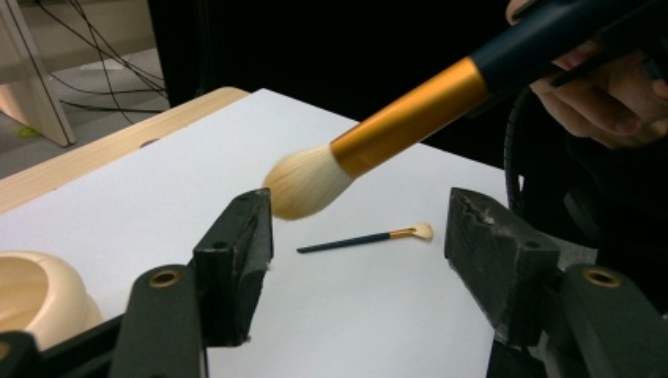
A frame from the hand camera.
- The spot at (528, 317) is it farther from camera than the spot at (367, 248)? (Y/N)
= N
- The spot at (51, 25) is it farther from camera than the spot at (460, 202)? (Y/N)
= Y
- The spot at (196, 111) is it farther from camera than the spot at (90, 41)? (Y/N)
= N
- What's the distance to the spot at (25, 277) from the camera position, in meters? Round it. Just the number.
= 0.23
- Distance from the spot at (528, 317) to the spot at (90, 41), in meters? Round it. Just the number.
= 1.85
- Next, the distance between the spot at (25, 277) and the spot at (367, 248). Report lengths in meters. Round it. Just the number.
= 0.29
